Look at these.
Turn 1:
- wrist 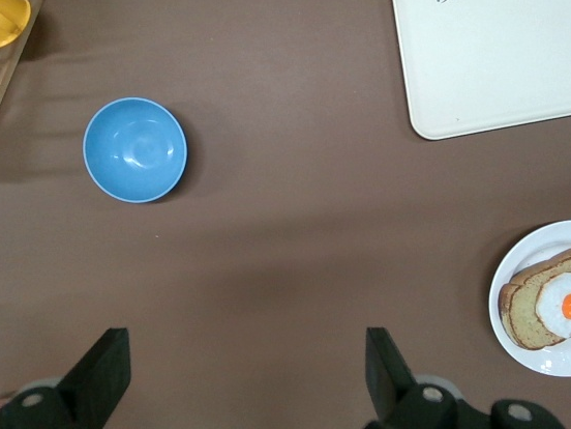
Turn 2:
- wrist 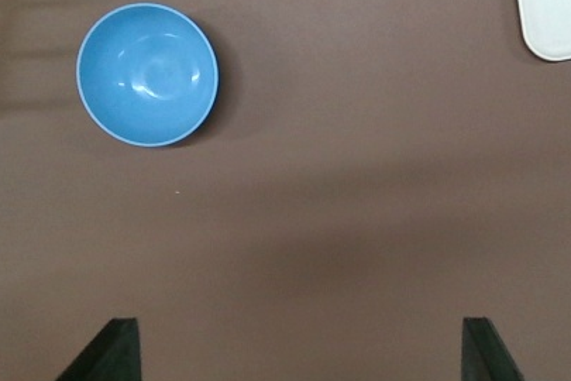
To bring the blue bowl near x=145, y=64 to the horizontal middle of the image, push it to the right.
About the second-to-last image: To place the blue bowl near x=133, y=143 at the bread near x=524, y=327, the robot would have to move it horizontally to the right in the image.
